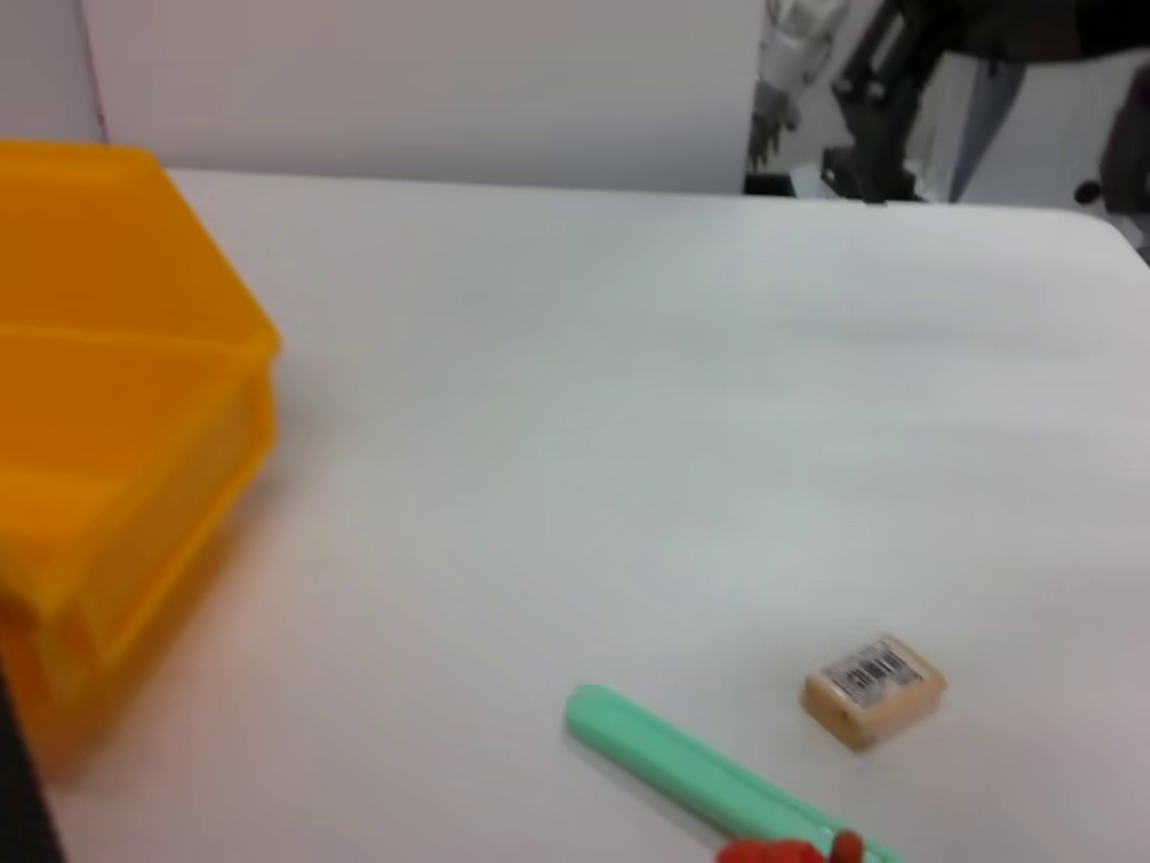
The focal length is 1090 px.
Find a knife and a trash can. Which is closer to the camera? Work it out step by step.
Knife: pixel (692, 772), depth ≈ 27.6 cm
Trash can: pixel (108, 412), depth ≈ 37.3 cm
Comparison: 27.6 < 37.3
Answer: knife
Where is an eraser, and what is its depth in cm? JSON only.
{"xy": [870, 687], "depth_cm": 29.6}
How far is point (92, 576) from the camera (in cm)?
26.2
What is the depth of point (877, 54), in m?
0.47
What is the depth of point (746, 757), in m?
0.29
